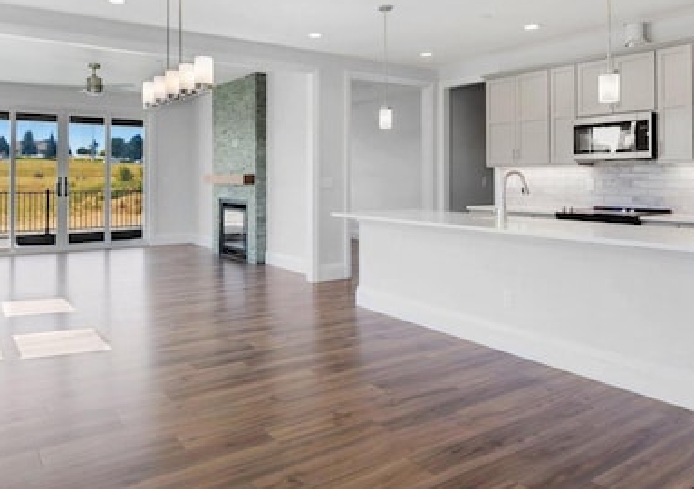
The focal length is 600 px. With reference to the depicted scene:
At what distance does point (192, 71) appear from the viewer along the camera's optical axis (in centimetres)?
388

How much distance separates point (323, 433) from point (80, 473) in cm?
106

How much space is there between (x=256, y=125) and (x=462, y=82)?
290 centimetres

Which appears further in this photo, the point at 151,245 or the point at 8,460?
the point at 151,245

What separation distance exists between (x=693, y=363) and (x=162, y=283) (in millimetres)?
5235

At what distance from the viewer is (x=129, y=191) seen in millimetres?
10280

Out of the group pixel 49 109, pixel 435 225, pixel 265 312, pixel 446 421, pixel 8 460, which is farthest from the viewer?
pixel 49 109

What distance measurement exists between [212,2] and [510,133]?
3543 mm

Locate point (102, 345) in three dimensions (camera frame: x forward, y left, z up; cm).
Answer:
(432, 177, -72)

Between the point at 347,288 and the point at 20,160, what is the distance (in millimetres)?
6233

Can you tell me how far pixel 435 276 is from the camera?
16.0ft

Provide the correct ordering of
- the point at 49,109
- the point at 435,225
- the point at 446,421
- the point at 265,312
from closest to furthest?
the point at 446,421
the point at 435,225
the point at 265,312
the point at 49,109

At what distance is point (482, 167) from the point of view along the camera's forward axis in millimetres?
8458

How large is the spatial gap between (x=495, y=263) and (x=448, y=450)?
1918 millimetres

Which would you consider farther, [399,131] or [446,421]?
[399,131]

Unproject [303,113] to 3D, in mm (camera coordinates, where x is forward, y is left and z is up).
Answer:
(7665, 573, 1719)

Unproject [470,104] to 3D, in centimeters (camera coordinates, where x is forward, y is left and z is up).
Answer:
(826, -169, 196)

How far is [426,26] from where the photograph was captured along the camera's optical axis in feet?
18.4

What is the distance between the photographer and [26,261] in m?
8.33

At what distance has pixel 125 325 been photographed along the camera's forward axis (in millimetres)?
4882

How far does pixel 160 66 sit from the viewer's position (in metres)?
7.31

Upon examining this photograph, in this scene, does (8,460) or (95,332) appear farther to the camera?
(95,332)

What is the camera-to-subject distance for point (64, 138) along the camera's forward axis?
961cm
